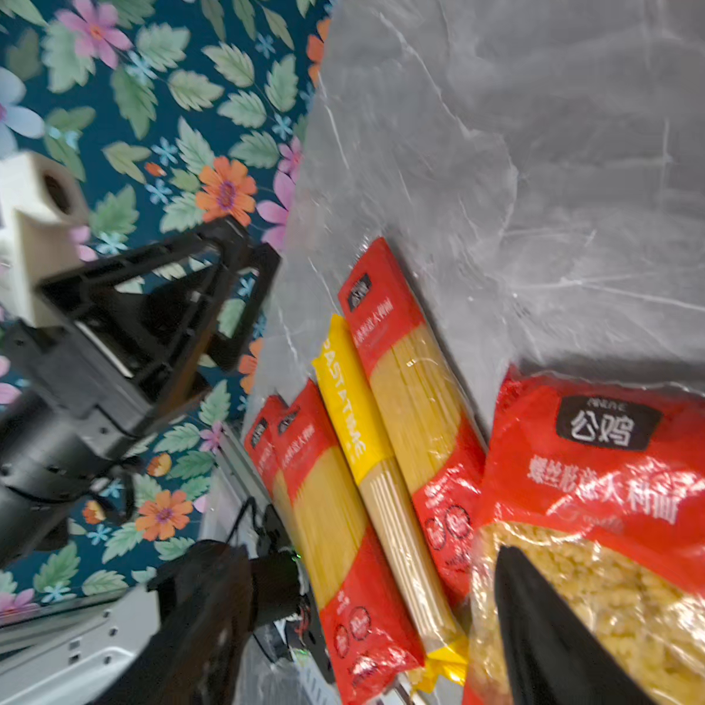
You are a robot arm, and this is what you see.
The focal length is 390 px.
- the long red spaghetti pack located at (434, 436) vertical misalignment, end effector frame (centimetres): down by 11.3
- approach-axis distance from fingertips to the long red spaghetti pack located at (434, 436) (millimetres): 187
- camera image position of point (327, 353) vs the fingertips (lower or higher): higher
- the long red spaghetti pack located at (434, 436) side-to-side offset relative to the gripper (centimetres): right by 5.7
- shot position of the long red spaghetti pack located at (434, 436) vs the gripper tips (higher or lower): higher
